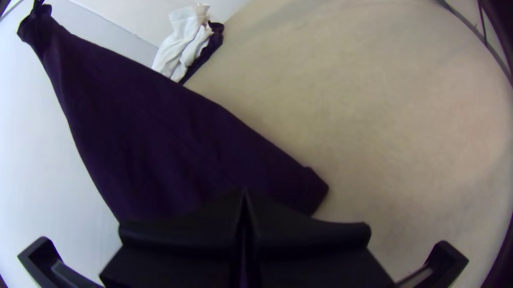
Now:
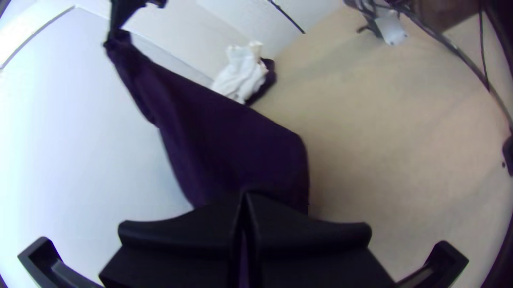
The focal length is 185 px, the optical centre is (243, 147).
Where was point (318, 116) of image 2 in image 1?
[261, 72]
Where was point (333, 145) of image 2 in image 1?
[277, 105]
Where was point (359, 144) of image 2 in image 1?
[314, 102]
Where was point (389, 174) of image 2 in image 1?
[362, 144]
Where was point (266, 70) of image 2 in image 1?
[211, 32]
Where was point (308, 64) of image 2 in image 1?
[258, 21]
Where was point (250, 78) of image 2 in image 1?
[192, 41]
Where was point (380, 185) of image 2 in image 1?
[347, 161]
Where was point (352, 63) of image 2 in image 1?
[309, 13]
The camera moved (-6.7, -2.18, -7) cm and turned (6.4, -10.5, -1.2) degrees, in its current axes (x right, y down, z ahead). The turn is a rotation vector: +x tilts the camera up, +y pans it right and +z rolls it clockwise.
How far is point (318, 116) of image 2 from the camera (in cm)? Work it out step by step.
Match in image 1: (261, 72)
Lens distortion: too large to triangulate
Estimated depth ≈ 32.6 cm
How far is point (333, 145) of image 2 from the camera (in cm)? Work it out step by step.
Match in image 1: (277, 105)
Lens distortion: too large to triangulate
Estimated depth ≈ 27.3 cm
